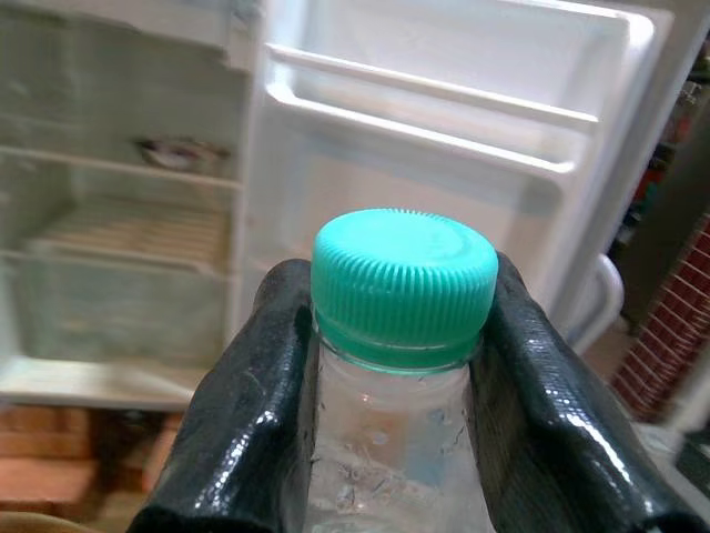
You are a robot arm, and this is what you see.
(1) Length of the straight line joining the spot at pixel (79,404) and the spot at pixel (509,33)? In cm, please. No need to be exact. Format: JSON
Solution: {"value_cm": 88}
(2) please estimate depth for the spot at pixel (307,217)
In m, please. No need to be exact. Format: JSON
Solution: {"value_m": 0.58}
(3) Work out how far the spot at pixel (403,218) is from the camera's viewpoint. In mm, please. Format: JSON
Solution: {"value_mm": 84}
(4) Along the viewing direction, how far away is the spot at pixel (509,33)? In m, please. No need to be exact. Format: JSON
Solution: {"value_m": 0.44}
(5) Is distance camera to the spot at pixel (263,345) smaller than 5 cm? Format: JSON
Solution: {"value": false}
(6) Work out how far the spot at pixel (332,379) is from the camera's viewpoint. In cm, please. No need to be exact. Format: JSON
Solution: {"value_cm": 8}
